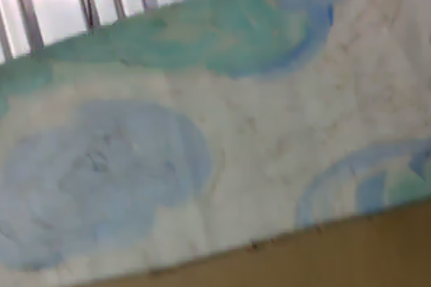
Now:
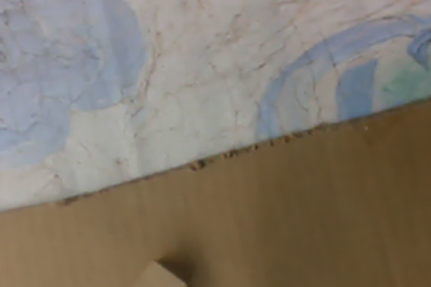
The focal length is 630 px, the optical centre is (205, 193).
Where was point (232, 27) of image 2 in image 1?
[278, 145]
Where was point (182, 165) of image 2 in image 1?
[240, 247]
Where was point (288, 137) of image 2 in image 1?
[319, 227]
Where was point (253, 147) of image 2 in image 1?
[293, 234]
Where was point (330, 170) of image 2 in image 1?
[350, 253]
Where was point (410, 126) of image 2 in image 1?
[409, 222]
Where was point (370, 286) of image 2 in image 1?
out of view
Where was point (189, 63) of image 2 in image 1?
[245, 172]
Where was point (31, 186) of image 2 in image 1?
[126, 263]
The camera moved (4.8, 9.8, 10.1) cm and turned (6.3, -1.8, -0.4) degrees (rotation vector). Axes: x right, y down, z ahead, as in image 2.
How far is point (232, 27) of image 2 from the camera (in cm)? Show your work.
Match in image 1: (278, 145)
Lens distortion: small
With the camera's turn undone = (278, 145) rotated by (-6.3, 1.8, 0.4) degrees = (298, 215)
Shift in y = 215 - 27 = 188 px
Pixels from centre = 215 - 193 = 22 px
Depth = (focal length * move down - pixels from centre * move ahead) / shift = (630 * 9.8 - 22 * 10.1) / 188 = (6174 - 222.2) / 188 = 5951.8 / 188 = 31.7 cm
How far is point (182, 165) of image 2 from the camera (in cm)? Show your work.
Match in image 1: (240, 247)
Lens distortion: small
With the camera's turn undone = (240, 247) rotated by (-6.3, 1.8, 0.4) degrees = (260, 318)
Shift in y = 318 - 165 = 153 px
Pixels from centre = 318 - 193 = 125 px
Depth = (focal length * move down - pixels from centre * move ahead) / shift = (630 * 9.8 - 125 * 10.1) / 153 = (6174 - 1262.5) / 153 = 4911.5 / 153 = 32.1 cm
